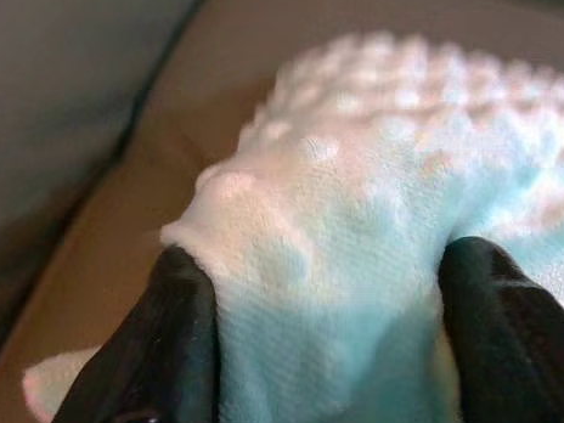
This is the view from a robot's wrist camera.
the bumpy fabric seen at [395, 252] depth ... 8.6 centimeters
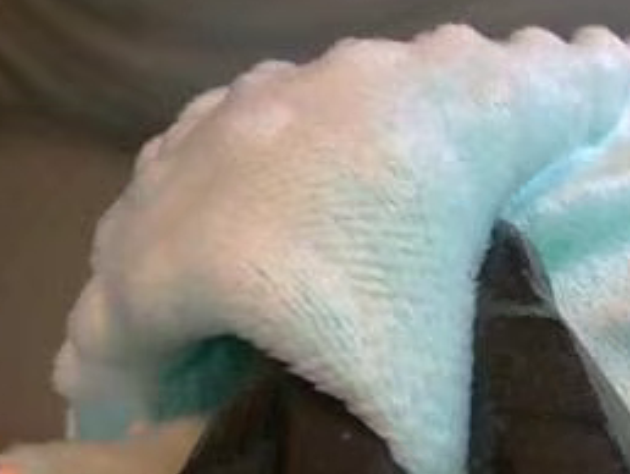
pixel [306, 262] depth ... 7.1 centimeters
